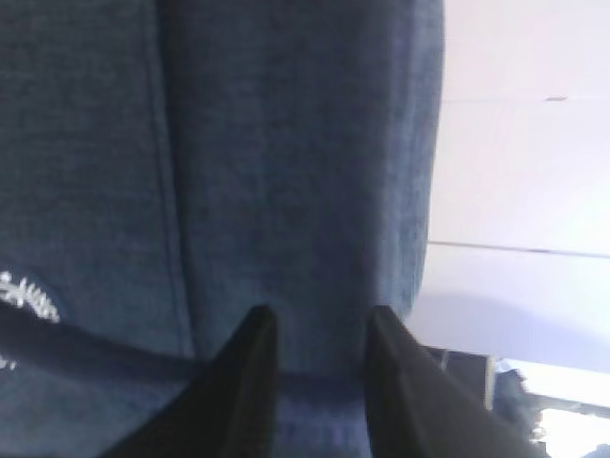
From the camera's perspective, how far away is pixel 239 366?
0.09 metres

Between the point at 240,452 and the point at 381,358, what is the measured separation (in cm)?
3.8

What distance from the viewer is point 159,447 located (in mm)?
68

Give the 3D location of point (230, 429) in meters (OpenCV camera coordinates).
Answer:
(-0.010, 0.027, 0.072)

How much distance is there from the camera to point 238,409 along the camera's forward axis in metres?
0.08

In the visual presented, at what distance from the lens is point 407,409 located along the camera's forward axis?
0.08 metres

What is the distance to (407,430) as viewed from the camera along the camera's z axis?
79mm

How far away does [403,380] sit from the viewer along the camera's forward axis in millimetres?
87

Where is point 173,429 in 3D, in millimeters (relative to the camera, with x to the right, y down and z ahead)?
(-18, 27, 72)

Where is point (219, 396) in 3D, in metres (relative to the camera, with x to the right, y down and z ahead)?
(-0.013, 0.025, 0.081)

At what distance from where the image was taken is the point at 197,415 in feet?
0.25

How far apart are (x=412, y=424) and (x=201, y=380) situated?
0.03 m

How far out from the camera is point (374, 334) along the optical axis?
10.5 cm

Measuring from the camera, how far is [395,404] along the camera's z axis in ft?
0.29
